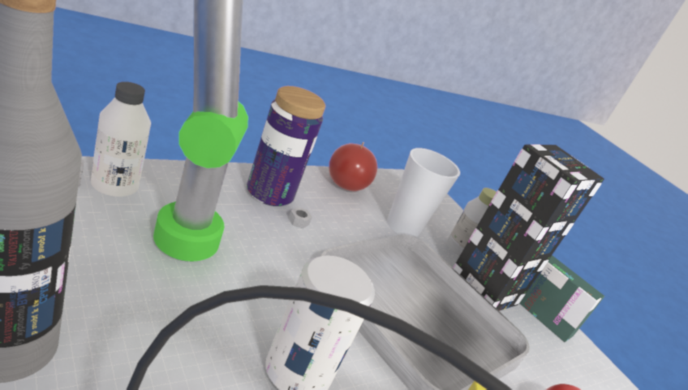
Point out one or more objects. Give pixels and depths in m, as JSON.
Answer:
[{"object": "bottle", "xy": [121, 142], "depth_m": 0.611}, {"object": "nut", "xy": [300, 218], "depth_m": 0.720}, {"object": "cup", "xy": [421, 190], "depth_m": 0.751}, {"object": "jar", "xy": [285, 145], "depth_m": 0.691}]

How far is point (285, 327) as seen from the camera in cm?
47.9

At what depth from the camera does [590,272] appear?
2.665 metres

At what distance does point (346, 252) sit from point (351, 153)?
183 millimetres

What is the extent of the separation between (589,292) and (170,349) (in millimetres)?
503

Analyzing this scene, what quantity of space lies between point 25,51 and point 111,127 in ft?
0.989

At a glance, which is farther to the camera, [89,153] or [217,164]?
[89,153]

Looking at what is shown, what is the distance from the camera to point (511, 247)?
67.2 cm

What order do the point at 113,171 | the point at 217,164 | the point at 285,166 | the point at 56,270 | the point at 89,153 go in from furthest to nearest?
the point at 89,153 > the point at 285,166 > the point at 113,171 > the point at 217,164 > the point at 56,270

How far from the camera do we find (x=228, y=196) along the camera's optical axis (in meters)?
0.729

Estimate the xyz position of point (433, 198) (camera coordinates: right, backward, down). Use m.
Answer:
(0.124, -0.758, 0.005)

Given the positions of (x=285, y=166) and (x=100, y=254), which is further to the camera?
(x=285, y=166)

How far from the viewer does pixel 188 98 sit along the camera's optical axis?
8.927ft

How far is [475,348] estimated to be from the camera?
2.103 feet

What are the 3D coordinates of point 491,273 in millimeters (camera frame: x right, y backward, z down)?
(187, -698, 99)

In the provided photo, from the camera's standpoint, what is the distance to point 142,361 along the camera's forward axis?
1.040 ft

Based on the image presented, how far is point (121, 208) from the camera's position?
0.634 m

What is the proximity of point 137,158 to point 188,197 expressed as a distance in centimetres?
11.0
